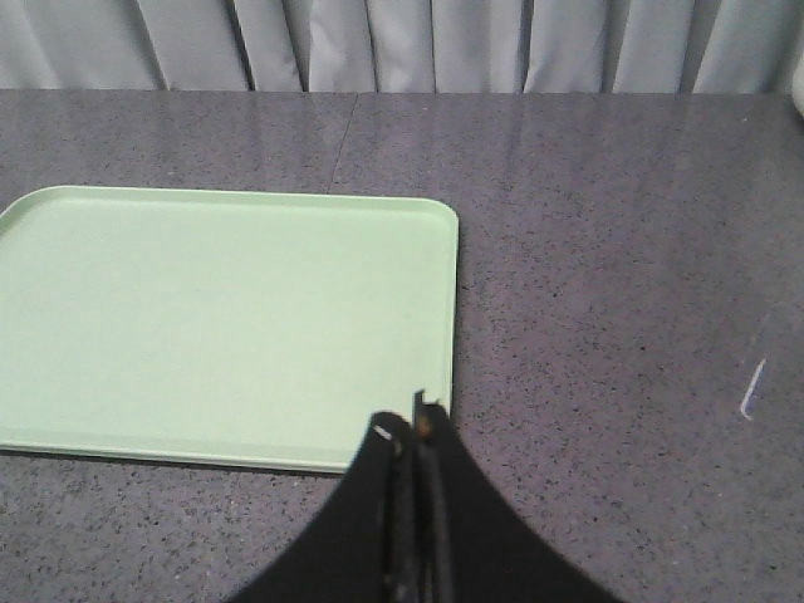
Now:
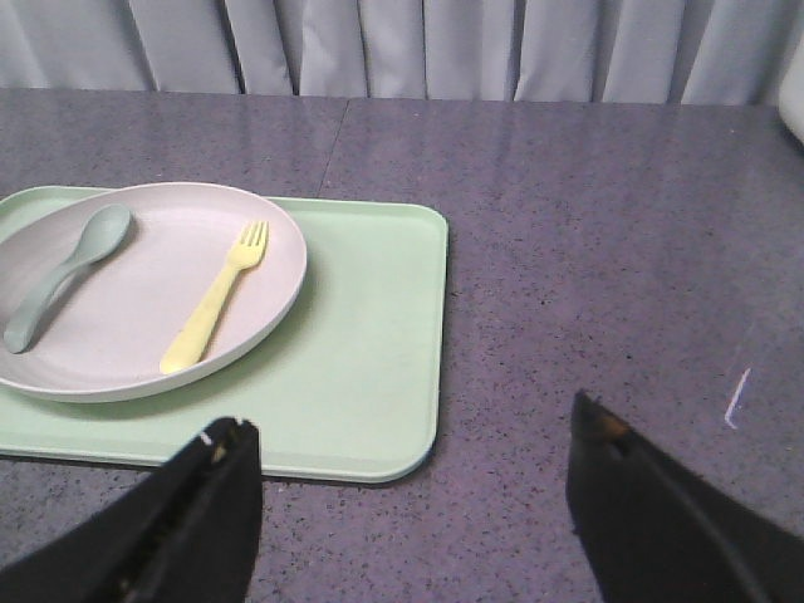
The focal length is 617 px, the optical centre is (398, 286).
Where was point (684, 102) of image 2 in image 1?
[695, 91]
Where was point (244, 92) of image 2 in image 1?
[253, 89]
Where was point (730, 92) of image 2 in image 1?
[742, 80]
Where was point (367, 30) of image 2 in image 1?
[375, 25]
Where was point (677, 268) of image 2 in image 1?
[691, 258]
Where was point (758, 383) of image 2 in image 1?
[773, 373]
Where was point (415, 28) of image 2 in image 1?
[423, 21]
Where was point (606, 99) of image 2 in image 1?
[616, 90]
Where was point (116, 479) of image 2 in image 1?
[133, 474]
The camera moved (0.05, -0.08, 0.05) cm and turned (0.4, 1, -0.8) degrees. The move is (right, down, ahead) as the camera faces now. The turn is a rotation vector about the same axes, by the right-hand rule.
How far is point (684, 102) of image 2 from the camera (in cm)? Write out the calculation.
Same point in image 1: (695, 91)
Lens distortion: small
Corrected for the turn = (695, 91) rotated by (-0.4, -1, 0.8) degrees = (684, 101)
Parallax in y = 101 - 102 = -1 px, too small to triangulate
Depth ≈ 69.2 cm
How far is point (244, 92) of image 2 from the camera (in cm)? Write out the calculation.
Same point in image 1: (253, 89)
Lens distortion: small
Corrected for the turn = (253, 89) rotated by (-0.4, -1, 0.8) degrees = (245, 91)
Parallax in x = 245 - 244 = 1 px, too small to triangulate
Depth ≈ 73.9 cm
